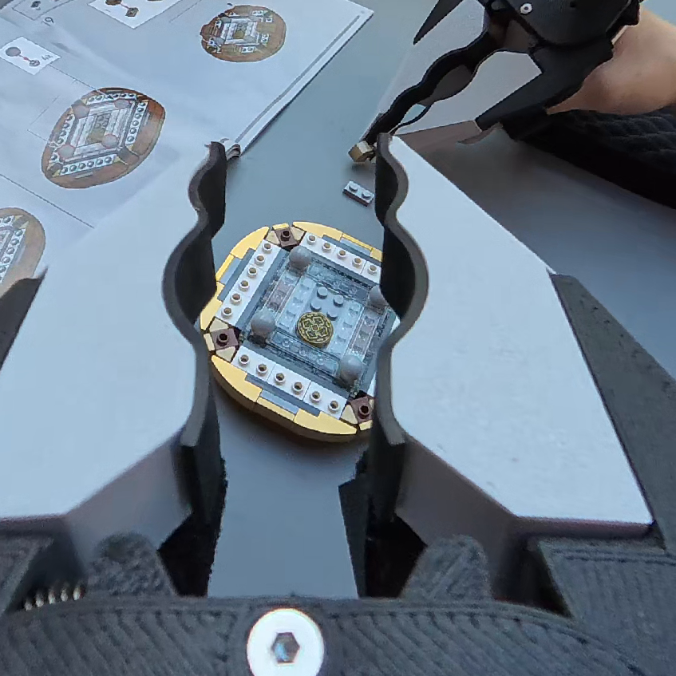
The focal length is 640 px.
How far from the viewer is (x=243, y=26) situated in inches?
15.71

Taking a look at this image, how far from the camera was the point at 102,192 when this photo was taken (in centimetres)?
29.7

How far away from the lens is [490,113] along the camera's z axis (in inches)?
12.58

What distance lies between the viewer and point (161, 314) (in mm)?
88

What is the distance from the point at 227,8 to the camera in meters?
0.41

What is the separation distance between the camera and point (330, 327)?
28.2 centimetres

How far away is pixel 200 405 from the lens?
77mm

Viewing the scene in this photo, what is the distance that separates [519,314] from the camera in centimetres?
8.9

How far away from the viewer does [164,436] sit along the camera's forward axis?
74 millimetres
